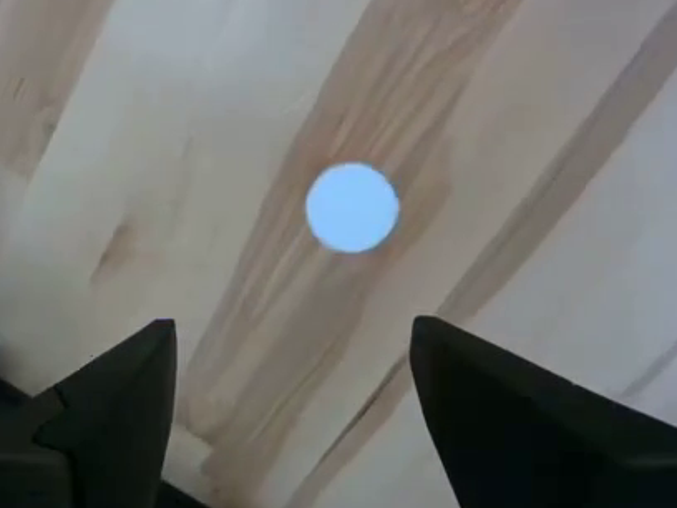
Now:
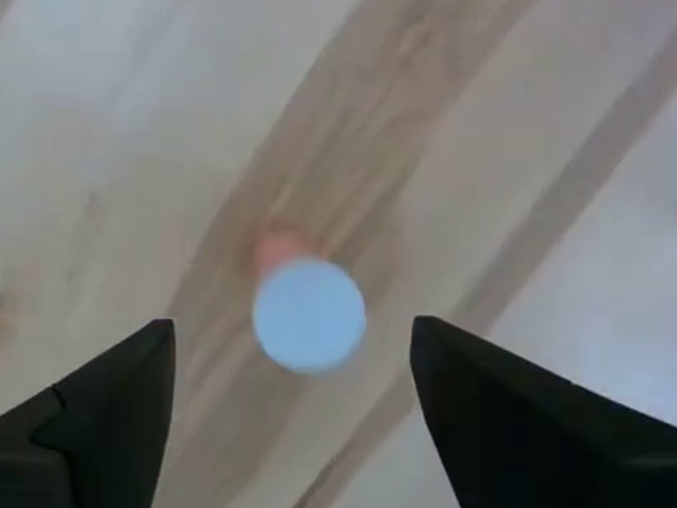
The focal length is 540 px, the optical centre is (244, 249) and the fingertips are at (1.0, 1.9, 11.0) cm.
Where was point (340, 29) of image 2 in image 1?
out of view
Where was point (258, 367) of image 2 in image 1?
[332, 276]
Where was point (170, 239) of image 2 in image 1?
[250, 174]
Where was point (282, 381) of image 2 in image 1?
[355, 287]
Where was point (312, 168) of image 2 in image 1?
[368, 104]
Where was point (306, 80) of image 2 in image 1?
[359, 25]
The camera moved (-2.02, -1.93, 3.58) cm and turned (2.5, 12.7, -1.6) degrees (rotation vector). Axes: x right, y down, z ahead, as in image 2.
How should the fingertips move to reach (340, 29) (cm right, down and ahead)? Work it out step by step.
In image 1: out of view, so can't triangulate
Depth ≈ 17.1 cm
Right of the camera = (x − centre x) × depth / focal length = (340 − 244) × 17.1 / 540 = 3.0 cm
Down from the camera = (y − centre y) × depth / focal length = (29 − 249) × 17.1 / 540 = -7.0 cm
From the fingertips = (right, down, depth) − fingertips = (3.0, -7.0, 17.1) − (1.0, 1.9, 11.0) = (2.0, -8.9, 6.1) cm
Between the fingers? no
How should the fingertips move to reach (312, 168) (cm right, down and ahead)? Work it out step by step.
In image 1: (368, 104)
Lens distortion: small
Corrected for the turn = (368, 104) rotated by (-2.5, -12.7, 1.6) degrees = (249, 134)
Disparity in x = 249 − 312 = -63 px
Pixels from centre = 249 − 244 = 5 px
Depth = (focal length × move right − pixels from centre × move ahead) / disparity = (540 × (-2.02) − 5 × 3.58) / (-63) = (-1090.8 − 17.9) / (-63) = -1108.7 / (-63) = 17.6 cm
Right of the camera = (x − centre x) × depth / focal length = (312 − 244) × 17.6 / 540 = 2.2 cm
Down from the camera = (y − centre y) × depth / focal length = (168 − 249) × 17.6 / 540 = -2.6 cm
From the fingertips = (right, down, depth) − fingertips = (2.2, -2.6, 17.6) − (1.0, 1.9, 11.0) = (1.2, -4.5, 6.6) cm
Between the fingers? no
